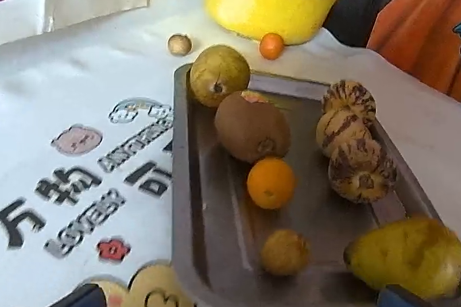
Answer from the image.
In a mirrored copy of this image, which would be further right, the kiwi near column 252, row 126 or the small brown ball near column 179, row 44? The small brown ball.
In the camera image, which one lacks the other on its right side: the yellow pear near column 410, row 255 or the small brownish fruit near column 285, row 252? The yellow pear.
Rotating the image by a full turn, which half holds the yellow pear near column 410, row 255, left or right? Right.
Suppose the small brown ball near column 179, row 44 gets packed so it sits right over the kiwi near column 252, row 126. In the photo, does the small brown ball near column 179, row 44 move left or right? Right.
